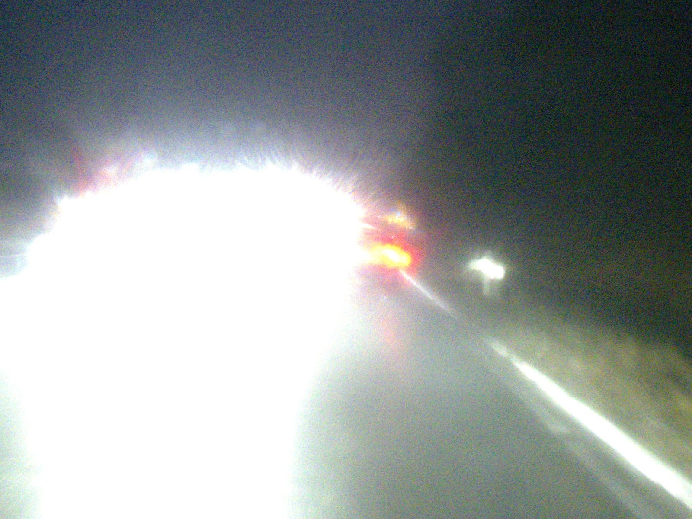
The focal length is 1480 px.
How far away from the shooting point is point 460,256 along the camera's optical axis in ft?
88.9

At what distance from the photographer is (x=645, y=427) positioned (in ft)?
32.9

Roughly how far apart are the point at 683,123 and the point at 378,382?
80.7 feet

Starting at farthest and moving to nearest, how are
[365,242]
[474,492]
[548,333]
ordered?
1. [365,242]
2. [548,333]
3. [474,492]

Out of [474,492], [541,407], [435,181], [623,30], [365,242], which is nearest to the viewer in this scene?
[474,492]

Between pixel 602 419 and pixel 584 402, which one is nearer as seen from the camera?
pixel 602 419

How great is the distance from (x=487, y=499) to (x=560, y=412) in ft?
13.5

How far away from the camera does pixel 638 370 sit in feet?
39.8

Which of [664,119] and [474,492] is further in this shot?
[664,119]

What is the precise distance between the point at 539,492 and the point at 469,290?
1872 cm

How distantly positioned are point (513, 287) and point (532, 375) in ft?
40.1

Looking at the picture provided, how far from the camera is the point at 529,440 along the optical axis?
10329 millimetres

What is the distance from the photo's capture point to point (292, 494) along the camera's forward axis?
318 inches

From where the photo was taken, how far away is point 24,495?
812 cm

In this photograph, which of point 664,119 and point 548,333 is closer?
point 548,333

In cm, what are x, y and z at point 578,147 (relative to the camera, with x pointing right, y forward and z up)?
(851, 5403, 405)

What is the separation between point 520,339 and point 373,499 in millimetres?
9977

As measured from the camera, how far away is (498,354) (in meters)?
17.3

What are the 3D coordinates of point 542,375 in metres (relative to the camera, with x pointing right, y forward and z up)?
(1.98, 14.88, -1.16)

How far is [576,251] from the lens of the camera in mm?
46187

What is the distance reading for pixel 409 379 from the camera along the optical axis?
547 inches

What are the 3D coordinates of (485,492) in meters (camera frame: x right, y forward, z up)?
(0.77, 8.19, -1.28)

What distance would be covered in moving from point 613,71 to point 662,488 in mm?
29377
